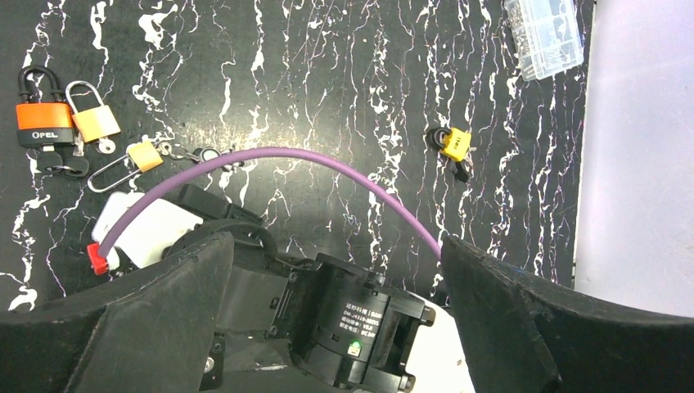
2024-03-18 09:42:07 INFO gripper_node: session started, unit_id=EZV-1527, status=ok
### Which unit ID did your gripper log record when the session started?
The log recorded the unit ID EZV-1527.

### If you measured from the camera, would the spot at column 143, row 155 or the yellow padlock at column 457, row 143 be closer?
spot at column 143, row 155

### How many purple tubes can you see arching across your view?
There is one purple tube.

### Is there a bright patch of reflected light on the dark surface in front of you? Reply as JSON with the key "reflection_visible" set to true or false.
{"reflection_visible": true}

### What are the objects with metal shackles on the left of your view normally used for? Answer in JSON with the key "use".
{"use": "locking things shut, such as gates, lockers or boxes"}

